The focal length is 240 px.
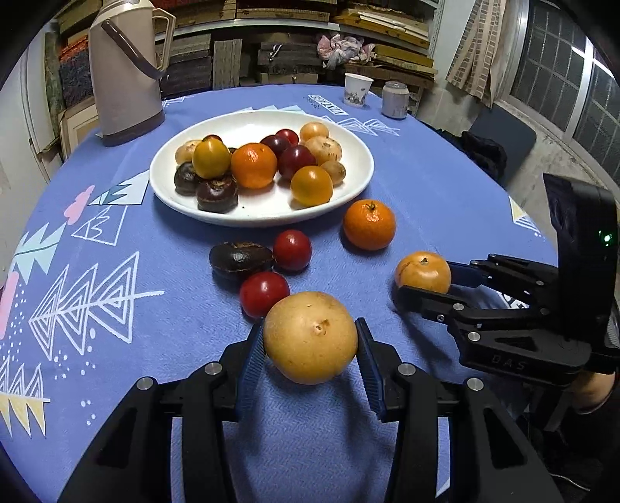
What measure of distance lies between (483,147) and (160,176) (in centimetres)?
124.8

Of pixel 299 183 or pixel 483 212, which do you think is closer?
pixel 299 183

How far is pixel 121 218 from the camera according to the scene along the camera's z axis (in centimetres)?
20.1

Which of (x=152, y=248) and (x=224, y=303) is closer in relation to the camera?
(x=224, y=303)

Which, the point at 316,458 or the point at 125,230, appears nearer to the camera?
the point at 316,458

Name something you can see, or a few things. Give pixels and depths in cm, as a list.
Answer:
- white plate (360, 170): 24.9 cm
- tan round fruit (310, 336): 9.4 cm
- blue tablecloth (426, 185): 29.5 cm

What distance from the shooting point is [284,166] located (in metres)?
0.22

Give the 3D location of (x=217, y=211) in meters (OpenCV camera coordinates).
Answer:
(-0.085, -0.047, 0.203)

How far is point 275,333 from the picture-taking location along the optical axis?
0.10m

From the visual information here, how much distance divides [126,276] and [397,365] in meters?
0.21

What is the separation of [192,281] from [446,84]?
1935 millimetres

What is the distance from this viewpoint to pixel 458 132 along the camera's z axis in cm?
125.9

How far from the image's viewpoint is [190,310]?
0.507 ft

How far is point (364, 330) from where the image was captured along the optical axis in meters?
0.11

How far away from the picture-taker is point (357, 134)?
375 mm

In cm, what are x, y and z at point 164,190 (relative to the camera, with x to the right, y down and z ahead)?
(-14.4, -7.3, 19.6)

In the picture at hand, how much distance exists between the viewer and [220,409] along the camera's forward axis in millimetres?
62

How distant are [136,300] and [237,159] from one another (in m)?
0.15
